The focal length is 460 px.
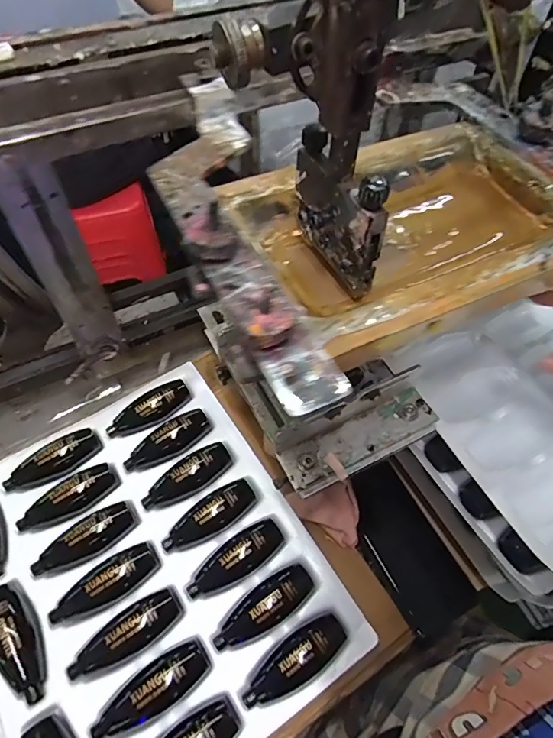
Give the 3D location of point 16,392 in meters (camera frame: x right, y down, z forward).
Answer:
(-0.311, 0.028, 0.547)

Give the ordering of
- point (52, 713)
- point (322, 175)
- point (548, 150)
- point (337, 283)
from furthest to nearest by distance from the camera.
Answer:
point (52, 713)
point (548, 150)
point (337, 283)
point (322, 175)

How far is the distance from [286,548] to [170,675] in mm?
145

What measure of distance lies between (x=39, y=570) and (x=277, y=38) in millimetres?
479

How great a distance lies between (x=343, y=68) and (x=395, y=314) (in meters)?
0.121

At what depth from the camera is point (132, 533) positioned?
1.537 ft

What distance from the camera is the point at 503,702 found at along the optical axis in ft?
0.863

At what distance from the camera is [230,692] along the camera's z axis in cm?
39.9

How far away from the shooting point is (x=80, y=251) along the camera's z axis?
1.432 feet

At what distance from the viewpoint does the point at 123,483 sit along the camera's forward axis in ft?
1.639

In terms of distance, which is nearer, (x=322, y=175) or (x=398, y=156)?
(x=322, y=175)

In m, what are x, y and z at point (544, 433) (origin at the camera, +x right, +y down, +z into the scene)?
(0.248, 0.060, 0.421)

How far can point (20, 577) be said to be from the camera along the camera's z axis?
44.2 cm

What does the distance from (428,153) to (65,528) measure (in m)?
0.490

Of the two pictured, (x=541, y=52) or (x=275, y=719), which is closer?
(x=275, y=719)

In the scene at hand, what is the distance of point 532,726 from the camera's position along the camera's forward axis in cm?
25.0

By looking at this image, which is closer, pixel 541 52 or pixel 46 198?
pixel 46 198

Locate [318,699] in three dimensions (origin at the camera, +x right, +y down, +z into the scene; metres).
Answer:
(0.037, 0.294, 0.407)

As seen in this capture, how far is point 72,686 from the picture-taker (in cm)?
39.6

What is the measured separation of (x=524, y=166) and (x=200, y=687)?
0.503 meters

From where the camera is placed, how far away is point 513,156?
35.0cm

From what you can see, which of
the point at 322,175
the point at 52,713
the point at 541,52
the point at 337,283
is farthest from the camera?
the point at 541,52

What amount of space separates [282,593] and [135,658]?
0.471ft
